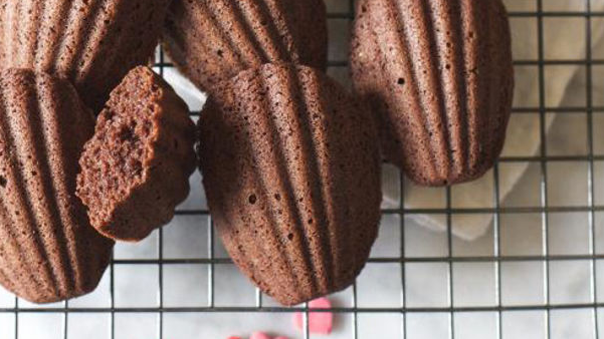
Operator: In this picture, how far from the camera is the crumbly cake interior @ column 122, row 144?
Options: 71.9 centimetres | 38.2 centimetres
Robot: 38.2 centimetres
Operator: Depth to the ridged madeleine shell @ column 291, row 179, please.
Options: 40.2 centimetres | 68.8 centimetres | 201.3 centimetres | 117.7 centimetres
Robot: 40.2 centimetres
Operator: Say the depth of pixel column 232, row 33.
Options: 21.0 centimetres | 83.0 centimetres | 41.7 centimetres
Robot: 41.7 centimetres
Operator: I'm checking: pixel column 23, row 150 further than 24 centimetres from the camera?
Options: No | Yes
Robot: Yes
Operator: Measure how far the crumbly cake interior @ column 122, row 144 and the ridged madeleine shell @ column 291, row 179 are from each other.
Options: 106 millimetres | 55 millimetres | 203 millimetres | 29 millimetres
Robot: 55 millimetres
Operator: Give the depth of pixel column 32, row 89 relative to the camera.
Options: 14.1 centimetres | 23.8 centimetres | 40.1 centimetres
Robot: 40.1 centimetres
